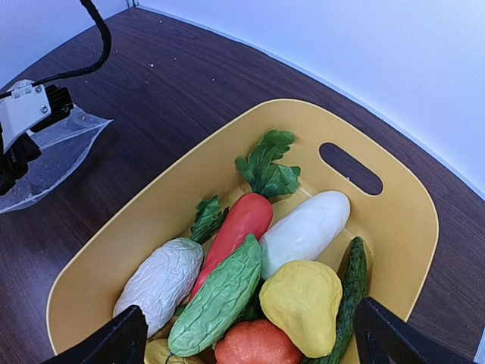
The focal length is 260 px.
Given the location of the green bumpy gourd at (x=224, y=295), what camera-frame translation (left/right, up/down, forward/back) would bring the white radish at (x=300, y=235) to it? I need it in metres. 0.068 meters left, then 0.041 meters down, then 0.040 meters back.
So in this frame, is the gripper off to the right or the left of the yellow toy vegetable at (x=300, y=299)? Left.
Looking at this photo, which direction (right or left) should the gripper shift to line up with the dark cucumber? Right.
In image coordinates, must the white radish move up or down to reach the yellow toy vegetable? Down.
